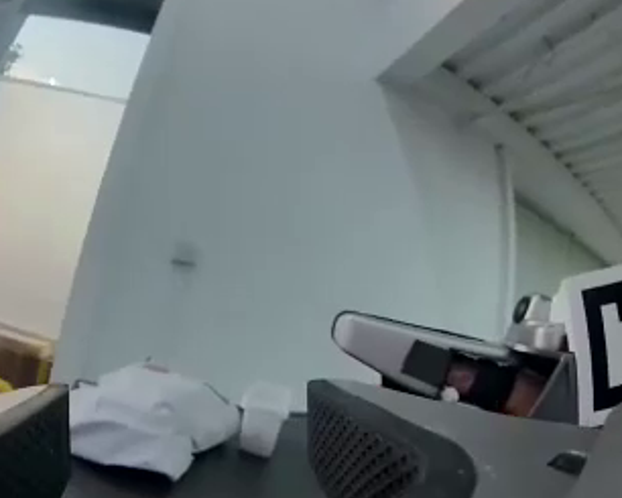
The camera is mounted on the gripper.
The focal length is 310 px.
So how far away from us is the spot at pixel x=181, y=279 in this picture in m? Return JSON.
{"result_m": 1.048}
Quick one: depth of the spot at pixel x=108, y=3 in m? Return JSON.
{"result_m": 1.183}
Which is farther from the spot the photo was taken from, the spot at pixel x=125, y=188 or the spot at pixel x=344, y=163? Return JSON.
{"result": "spot at pixel x=344, y=163"}
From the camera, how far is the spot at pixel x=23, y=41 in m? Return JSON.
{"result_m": 0.993}
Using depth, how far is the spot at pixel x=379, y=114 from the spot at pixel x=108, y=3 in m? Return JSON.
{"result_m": 1.655}
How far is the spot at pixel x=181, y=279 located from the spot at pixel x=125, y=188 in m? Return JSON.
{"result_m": 0.406}
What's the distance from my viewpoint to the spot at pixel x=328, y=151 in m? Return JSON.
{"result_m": 1.423}
